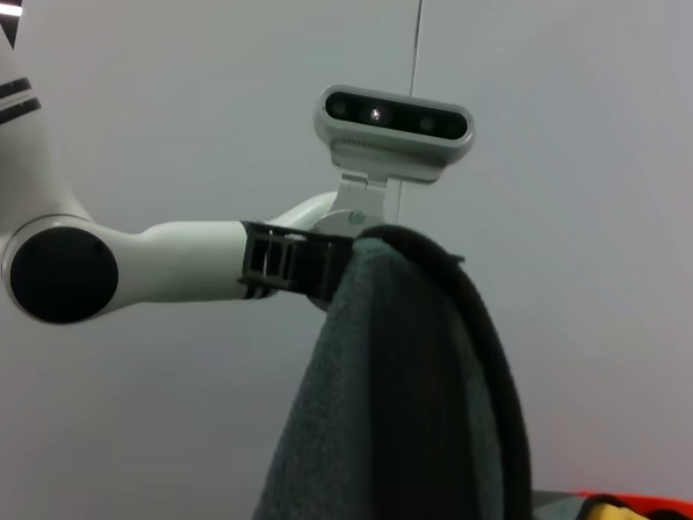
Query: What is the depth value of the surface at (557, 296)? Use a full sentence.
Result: Relative to the camera, the surface at (557, 296) sits at a depth of 70.7 centimeters.
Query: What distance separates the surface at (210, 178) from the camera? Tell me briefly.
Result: The depth of the surface at (210, 178) is 69.1 centimeters.
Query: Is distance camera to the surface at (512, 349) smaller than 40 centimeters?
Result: no
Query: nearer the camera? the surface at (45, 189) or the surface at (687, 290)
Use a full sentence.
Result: Looking at the surface at (45, 189) and the surface at (687, 290), what sits nearer the lens is the surface at (45, 189).
